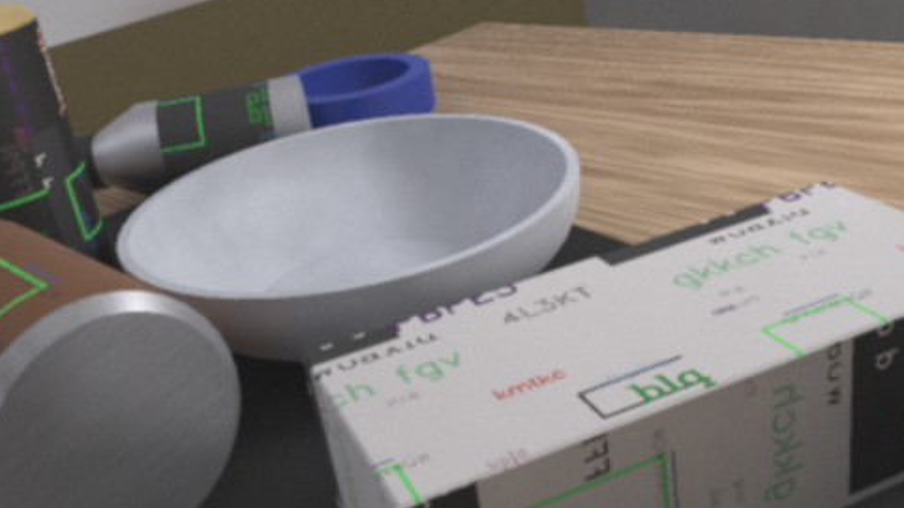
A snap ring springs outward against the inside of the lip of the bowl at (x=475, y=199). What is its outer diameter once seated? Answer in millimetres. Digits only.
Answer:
158
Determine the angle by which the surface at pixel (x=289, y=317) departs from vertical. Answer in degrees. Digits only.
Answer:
8
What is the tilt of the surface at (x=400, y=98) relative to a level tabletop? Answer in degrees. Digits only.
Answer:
89
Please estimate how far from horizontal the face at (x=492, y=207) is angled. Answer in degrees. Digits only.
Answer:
36
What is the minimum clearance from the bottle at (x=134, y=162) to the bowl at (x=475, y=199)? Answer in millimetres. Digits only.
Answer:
64
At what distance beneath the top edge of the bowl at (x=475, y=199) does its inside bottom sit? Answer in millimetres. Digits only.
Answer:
41
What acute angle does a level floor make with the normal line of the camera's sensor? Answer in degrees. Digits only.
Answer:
24
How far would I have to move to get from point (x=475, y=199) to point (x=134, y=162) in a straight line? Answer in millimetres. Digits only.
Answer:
187
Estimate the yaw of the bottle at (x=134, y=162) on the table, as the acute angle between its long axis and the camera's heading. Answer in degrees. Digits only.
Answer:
87
